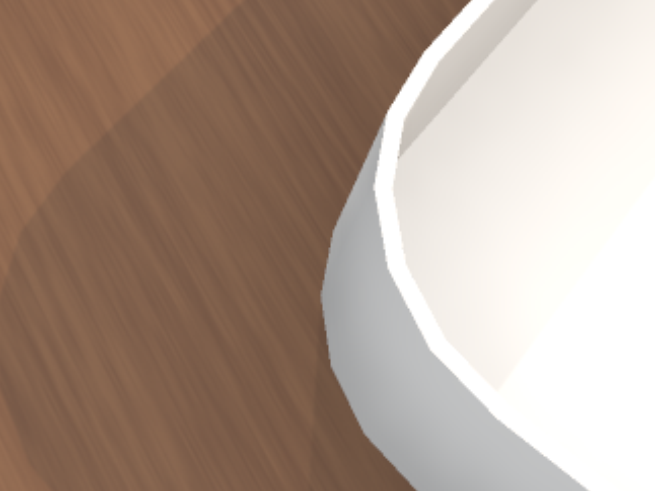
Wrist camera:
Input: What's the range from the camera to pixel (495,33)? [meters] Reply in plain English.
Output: I'd estimate 0.253 metres.
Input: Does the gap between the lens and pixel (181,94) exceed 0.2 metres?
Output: yes
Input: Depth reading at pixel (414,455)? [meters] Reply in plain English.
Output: Its depth is about 0.219 metres.
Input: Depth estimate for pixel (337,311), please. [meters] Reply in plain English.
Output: Roughly 0.228 metres.
